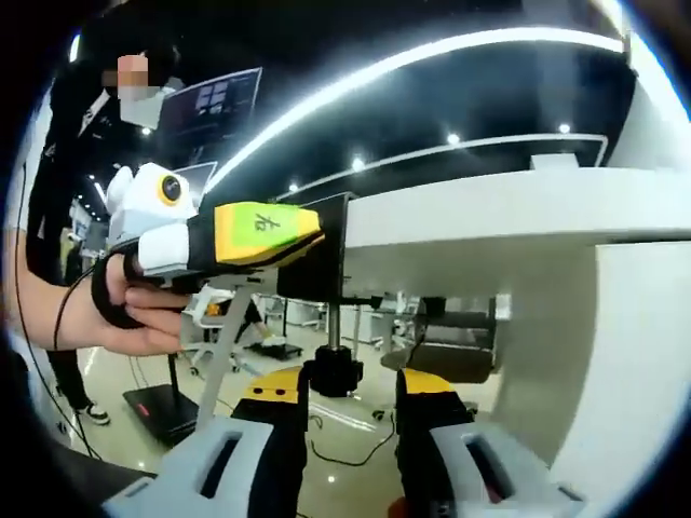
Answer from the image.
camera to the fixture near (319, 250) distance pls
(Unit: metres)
Depth: 0.112 m.
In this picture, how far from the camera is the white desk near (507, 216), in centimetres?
Estimated at 6.5 cm.
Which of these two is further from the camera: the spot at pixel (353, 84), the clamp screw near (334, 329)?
Looks like the spot at pixel (353, 84).
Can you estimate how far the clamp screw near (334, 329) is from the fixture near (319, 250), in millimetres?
Roughly 51 mm in a straight line.
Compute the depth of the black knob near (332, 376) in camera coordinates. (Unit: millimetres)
Close to 119 mm.
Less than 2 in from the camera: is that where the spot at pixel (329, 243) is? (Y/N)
N.
